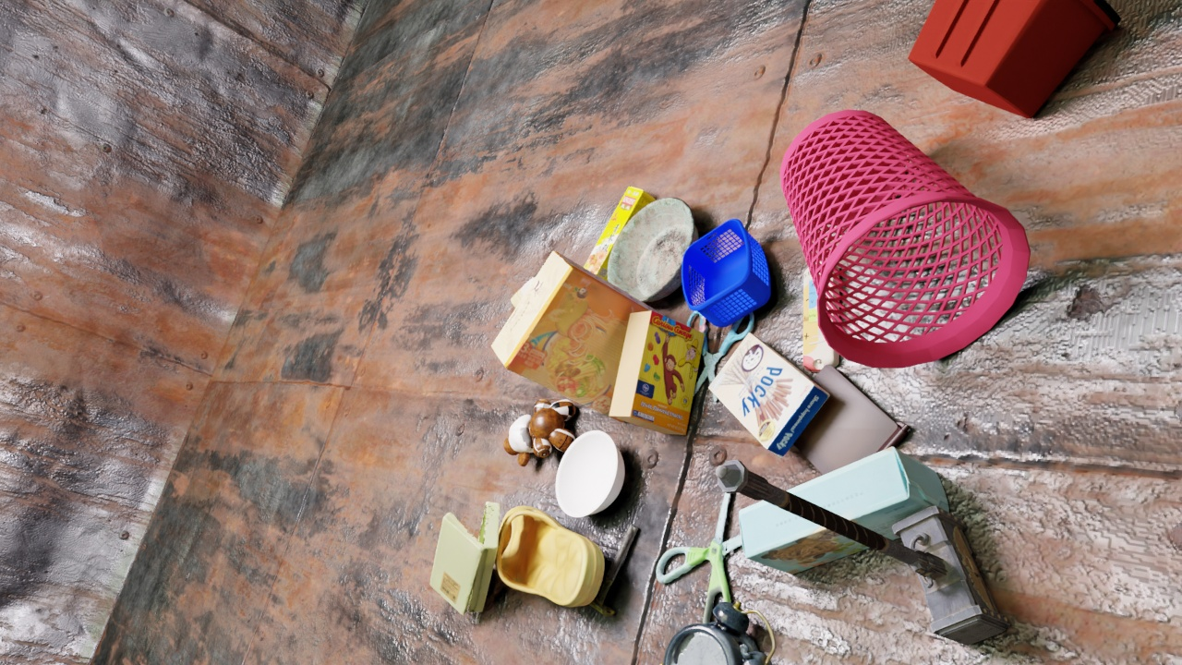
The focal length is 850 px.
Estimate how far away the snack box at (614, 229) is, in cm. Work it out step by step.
Endpoints: (643, 189), (589, 271)
Real size ≈ 14.2 cm
Size in the image = √((643 - 589)² + (271 - 189)²) = 98 px
Depth = focal length · real size / size in the image = 850 · 14.2 / 98 = 123.2 cm
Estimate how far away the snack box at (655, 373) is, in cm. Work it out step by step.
Endpoints: (668, 317), (645, 427)
Real size ≈ 13.4 cm
Size in the image = √((668 - 645)² + (427 - 317)²) = 112 px
Depth = focal length · real size / size in the image = 850 · 13.4 / 112 = 101.7 cm
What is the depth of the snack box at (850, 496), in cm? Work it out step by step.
Endpoints: (743, 552), (936, 473)
Real size ≈ 18.9 cm
Size in the image = √((936 - 743)² + (552 - 473)²) = 209 px
Depth = focal length · real size / size in the image = 850 · 18.9 / 209 = 76.9 cm
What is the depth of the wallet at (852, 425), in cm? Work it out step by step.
Endpoints: (813, 374), (899, 442)
Real size ≈ 10.9 cm
Size in the image = √((899 - 813)² + (442 - 374)²) = 110 px
Depth = focal length · real size / size in the image = 850 · 10.9 / 110 = 84.2 cm
